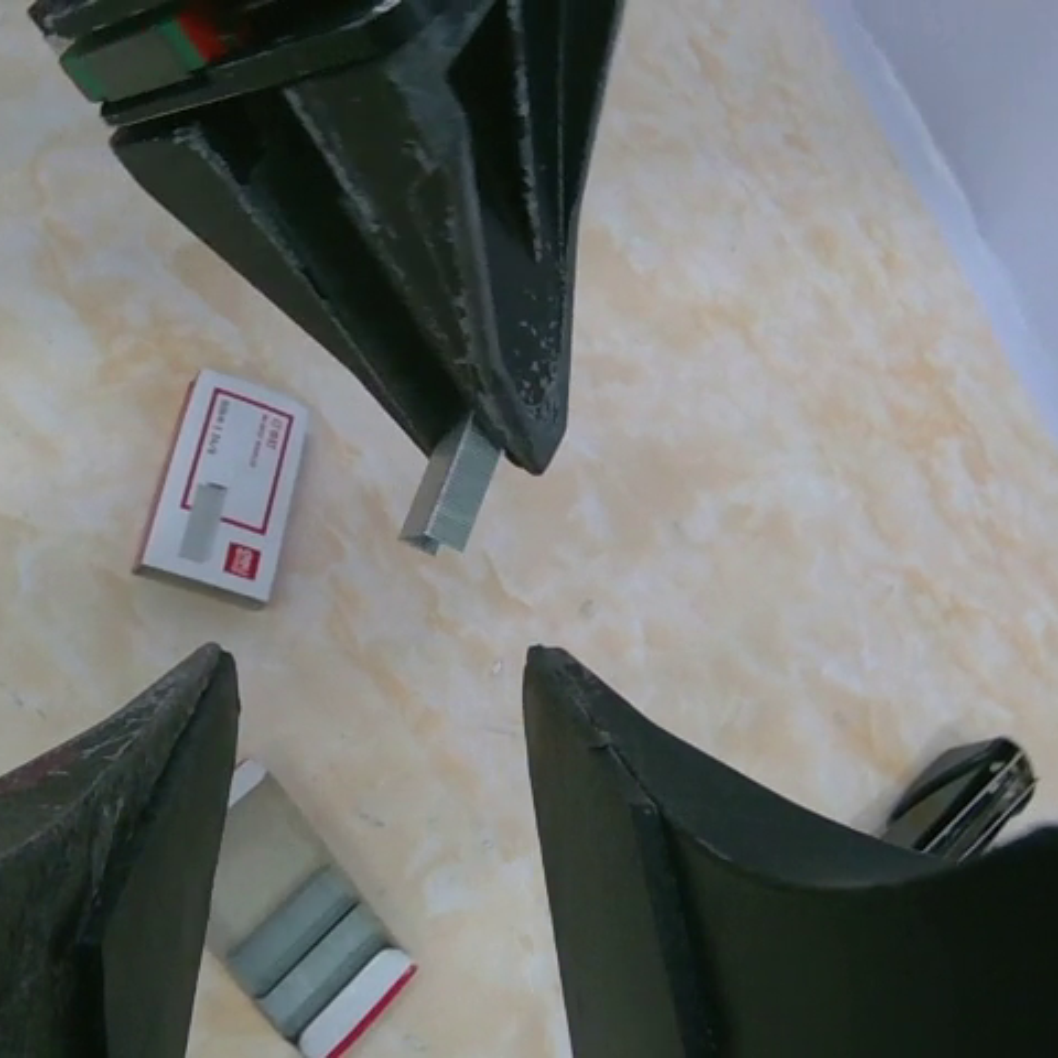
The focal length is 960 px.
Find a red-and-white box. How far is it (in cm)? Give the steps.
Position in the image: (232, 468)
Edge pixels: (165, 469), (289, 501)
Size in the image = sqrt((289 - 165)**2 + (501 - 469)**2) = 128 px
Actual size ~ 3.8 cm
Depth = focal length * actual size / size in the image = 960 * 3.8 / 128 = 28.5 cm
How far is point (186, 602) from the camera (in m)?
0.28
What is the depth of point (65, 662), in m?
0.26
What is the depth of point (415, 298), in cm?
13.9
